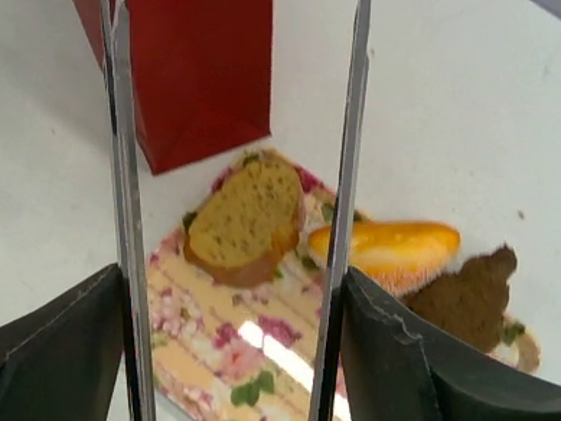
| proximity winner the spot at pixel (268, 216) vs the spot at pixel (157, 3) | The spot at pixel (157, 3) |
| depth reading for the glossy orange roll at (385, 250) | 41.8 centimetres |
| sensor-to-spot at pixel (228, 98) distance | 44.6 centimetres |
| farther of the spot at pixel (300, 346) and the spot at pixel (80, 335) | The spot at pixel (300, 346) |
| Euclidean distance the spot at pixel (157, 3) to the glossy orange roll at (385, 250) | 23.0 centimetres |
